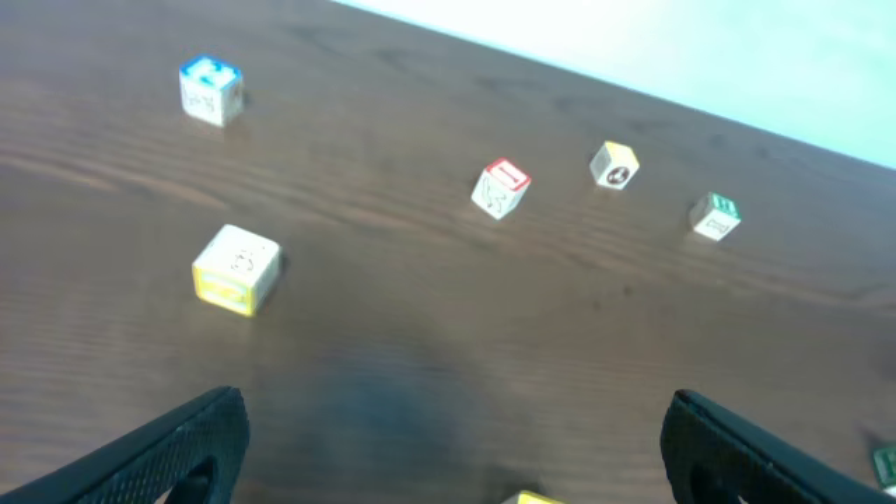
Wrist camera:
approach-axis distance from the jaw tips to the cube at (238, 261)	13.0 cm.
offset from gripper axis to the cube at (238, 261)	Left by 10.6 cm; down by 3.1 cm.
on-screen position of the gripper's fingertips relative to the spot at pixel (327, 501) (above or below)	Above.
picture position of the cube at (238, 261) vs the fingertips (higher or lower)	Higher.
